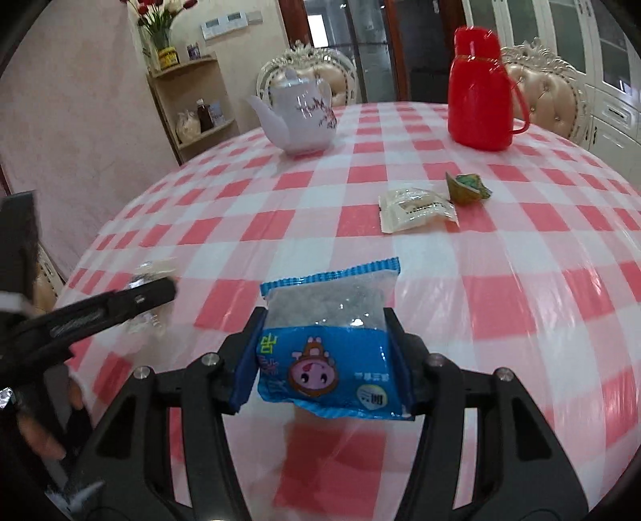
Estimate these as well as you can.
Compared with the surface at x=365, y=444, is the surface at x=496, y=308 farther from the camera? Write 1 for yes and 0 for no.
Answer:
1
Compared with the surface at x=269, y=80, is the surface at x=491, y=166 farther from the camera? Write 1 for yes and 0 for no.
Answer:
0
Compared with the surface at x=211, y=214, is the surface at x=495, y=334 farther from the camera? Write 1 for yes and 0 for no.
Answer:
0
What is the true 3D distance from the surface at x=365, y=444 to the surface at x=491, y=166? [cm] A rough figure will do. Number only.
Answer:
38
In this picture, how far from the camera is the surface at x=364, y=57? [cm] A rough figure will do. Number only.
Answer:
128
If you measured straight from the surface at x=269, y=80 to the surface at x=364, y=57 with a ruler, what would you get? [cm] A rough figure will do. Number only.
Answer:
75
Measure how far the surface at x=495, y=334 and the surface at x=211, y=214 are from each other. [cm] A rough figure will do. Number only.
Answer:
36
